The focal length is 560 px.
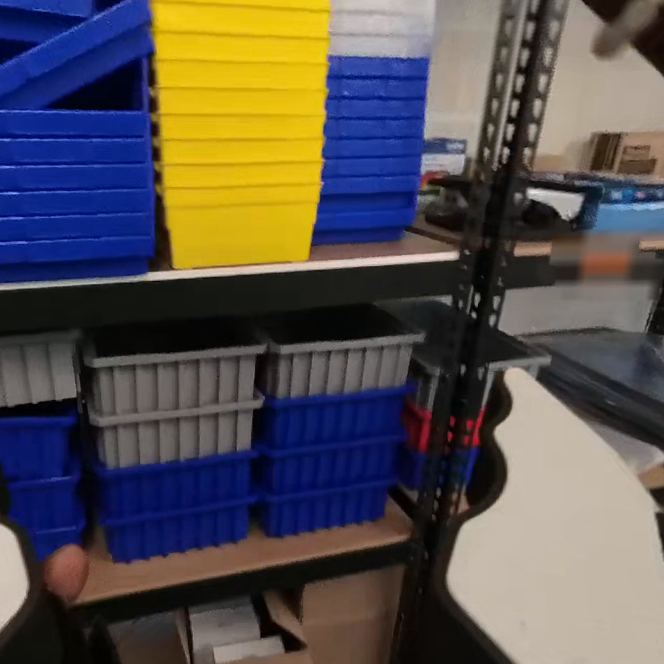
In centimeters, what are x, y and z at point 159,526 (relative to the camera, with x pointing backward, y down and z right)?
(-87.4, 33.2, -29.2)

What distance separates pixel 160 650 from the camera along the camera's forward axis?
3.472ft

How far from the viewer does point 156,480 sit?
2.775ft

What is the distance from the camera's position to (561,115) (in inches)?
68.05

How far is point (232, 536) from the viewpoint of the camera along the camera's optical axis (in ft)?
3.127

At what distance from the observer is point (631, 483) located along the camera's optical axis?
0.309ft

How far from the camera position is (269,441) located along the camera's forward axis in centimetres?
92.6

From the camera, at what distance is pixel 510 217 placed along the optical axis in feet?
2.958

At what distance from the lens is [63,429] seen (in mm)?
749

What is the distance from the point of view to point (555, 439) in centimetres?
10.2

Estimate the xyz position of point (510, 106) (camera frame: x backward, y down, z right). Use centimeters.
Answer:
(-87.0, -29.8, 23.1)

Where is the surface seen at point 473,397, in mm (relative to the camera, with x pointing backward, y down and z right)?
(-996, 122, 227)
